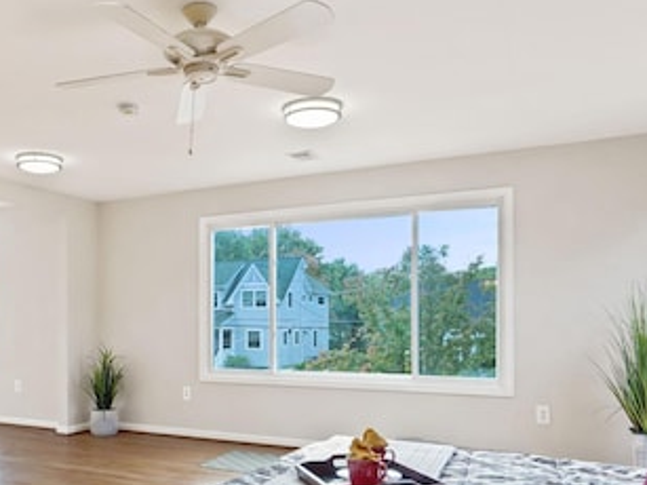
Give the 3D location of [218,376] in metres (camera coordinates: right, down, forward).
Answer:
(-0.97, 1.23, 5.67)

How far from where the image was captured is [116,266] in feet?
20.2

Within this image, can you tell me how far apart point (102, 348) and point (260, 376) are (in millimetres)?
1737

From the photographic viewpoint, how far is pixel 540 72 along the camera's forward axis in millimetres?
3614

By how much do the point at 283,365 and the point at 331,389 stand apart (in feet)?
1.71

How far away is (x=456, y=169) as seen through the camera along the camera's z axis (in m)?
5.23

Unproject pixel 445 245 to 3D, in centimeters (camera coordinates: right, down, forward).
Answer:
(90, 5, 529)

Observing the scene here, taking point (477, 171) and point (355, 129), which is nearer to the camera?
point (355, 129)

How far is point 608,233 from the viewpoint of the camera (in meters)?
4.87

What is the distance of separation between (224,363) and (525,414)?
2491 millimetres

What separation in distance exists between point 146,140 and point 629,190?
3251mm

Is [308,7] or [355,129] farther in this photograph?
[355,129]

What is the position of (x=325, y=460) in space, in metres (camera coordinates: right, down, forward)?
(0.00, 0.75, 2.16)

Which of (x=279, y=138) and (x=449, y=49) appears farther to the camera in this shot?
(x=279, y=138)

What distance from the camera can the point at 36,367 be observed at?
232 inches

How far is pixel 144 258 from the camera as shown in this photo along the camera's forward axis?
6.05 m

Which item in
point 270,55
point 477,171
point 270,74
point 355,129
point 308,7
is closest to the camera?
point 308,7

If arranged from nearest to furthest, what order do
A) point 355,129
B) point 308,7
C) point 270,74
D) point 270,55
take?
point 308,7 < point 270,74 < point 270,55 < point 355,129

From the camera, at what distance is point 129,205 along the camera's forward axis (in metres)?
6.17

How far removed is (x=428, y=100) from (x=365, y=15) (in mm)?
1161

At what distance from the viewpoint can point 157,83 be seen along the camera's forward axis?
331cm

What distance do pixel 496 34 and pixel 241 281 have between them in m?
3.33

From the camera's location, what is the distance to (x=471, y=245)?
5230 millimetres
